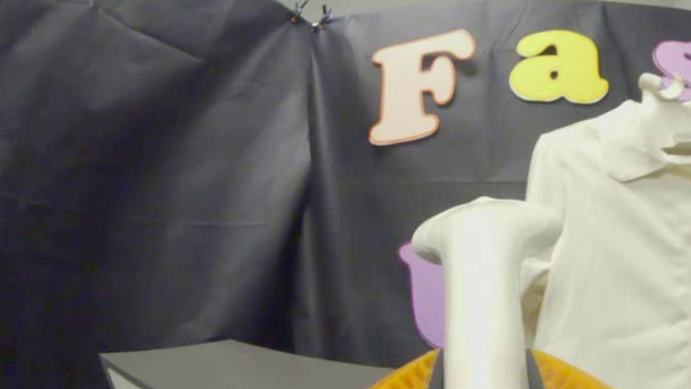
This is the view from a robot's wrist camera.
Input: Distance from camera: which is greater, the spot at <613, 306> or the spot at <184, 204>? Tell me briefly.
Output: Probably the spot at <184, 204>.
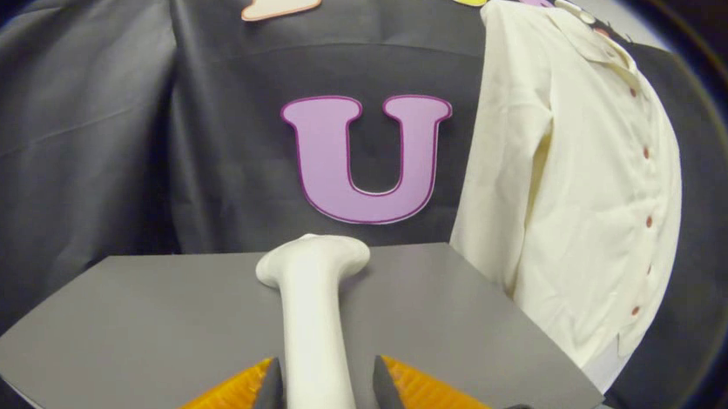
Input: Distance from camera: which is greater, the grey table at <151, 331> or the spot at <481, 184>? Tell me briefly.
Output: Probably the spot at <481, 184>.
